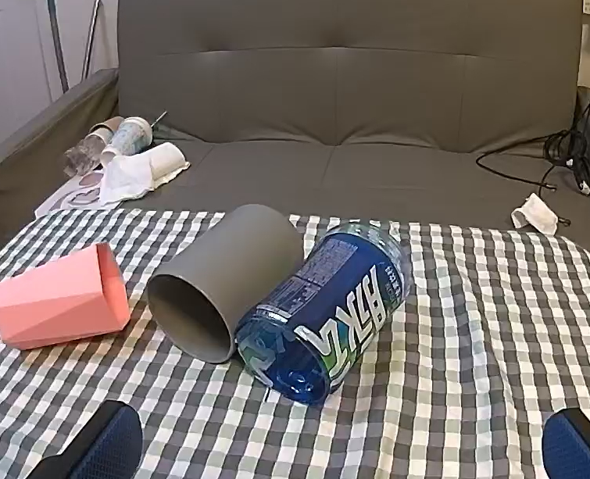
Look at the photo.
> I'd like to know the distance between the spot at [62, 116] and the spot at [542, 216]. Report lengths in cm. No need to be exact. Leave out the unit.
104
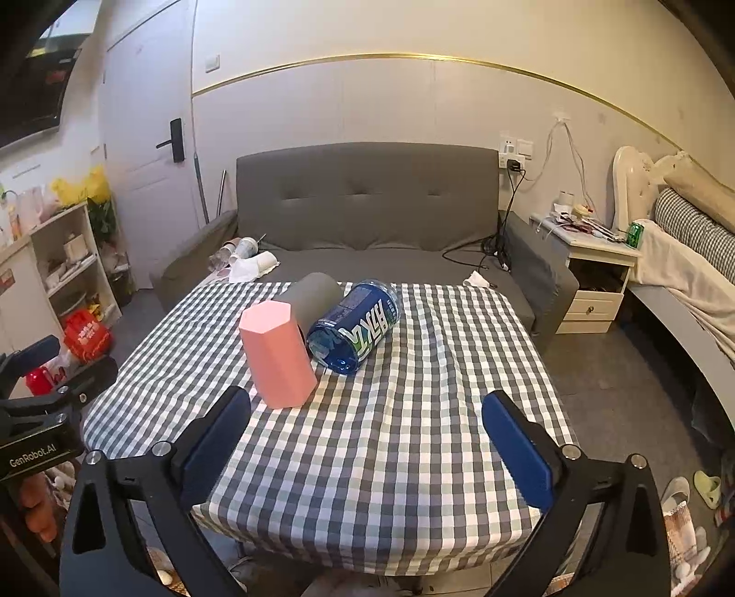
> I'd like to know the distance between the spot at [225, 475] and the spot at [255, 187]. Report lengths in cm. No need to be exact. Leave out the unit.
120
